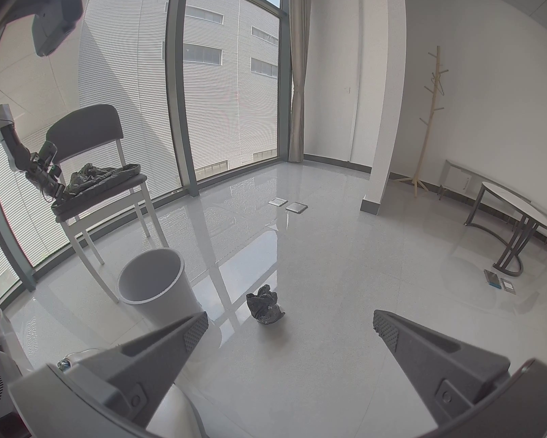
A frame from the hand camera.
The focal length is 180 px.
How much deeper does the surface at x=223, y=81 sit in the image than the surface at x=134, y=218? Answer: 0.30 meters
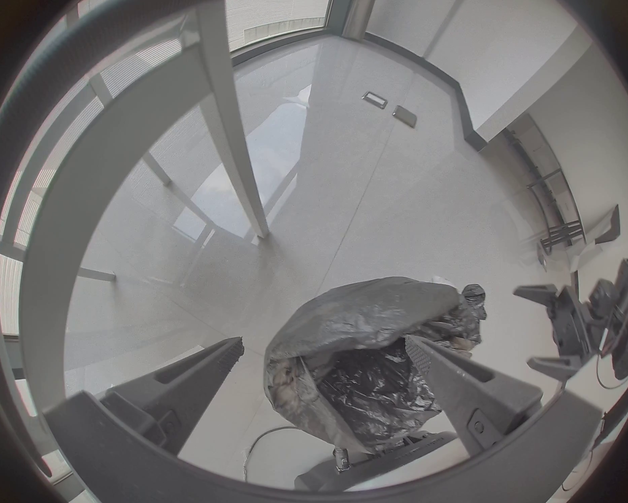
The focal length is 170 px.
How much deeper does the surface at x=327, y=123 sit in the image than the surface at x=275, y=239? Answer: 0.13 meters
